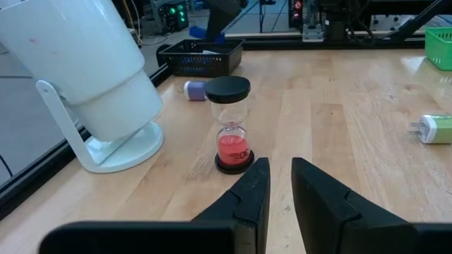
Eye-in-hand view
* **the tall white cylinder at x=85, y=62 vs the hourglass at x=232, y=126 closer to fingers:** The hourglass.
* **forward distance from fingertips along the approach axis to the green-and-white plug at x=436, y=128:** 17.0 cm.
* **the green-and-white plug at x=436, y=128 lateral offset relative to the gripper:** 19.2 cm to the right.
